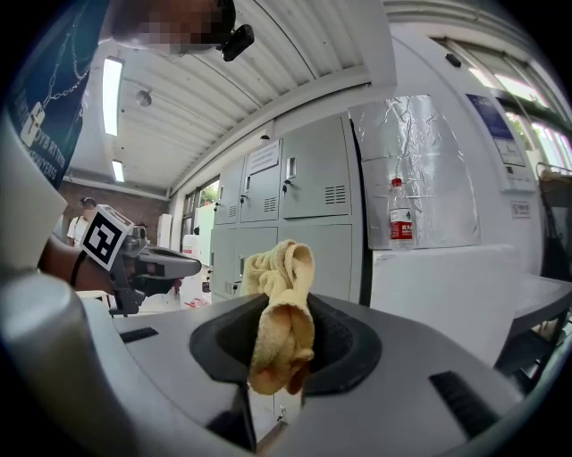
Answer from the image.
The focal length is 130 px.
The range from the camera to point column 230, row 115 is 1.47 metres.
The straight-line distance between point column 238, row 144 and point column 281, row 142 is 1.52 metres.
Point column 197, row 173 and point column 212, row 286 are 2.84 metres apart.
